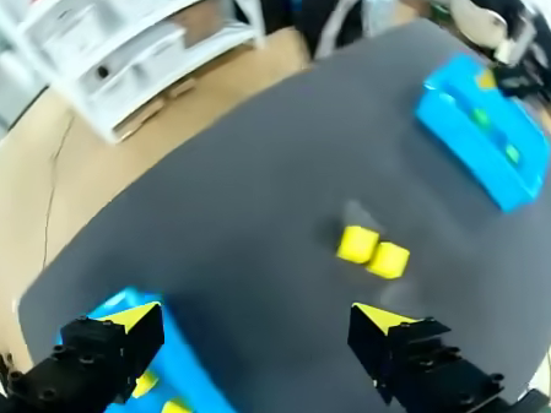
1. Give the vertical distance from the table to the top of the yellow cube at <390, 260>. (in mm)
31
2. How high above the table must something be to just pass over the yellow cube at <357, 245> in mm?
30
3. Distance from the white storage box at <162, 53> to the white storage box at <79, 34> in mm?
471
